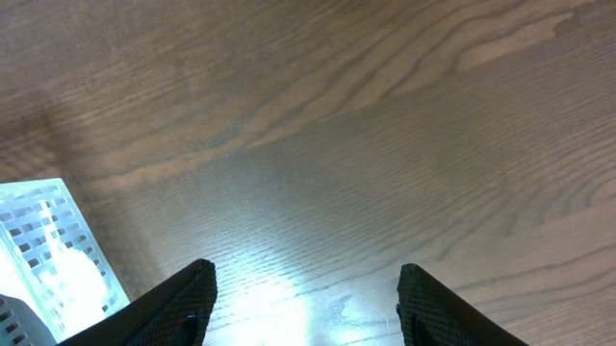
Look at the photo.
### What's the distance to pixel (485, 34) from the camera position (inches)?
Close to 11.8 in.

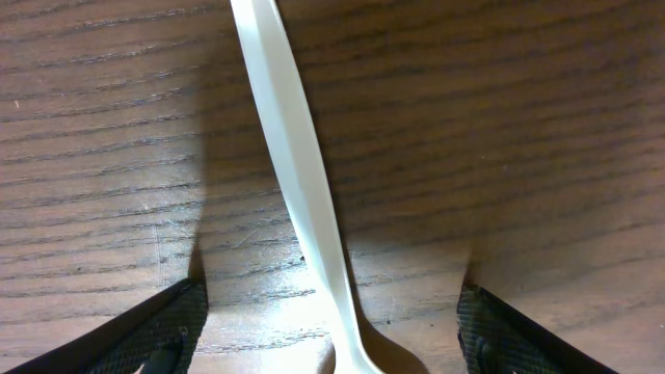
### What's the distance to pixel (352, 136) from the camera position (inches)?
Close to 3.1 in.

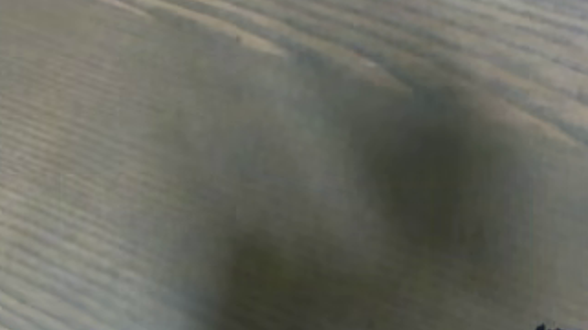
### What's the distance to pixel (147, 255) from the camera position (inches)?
Close to 9.9 in.

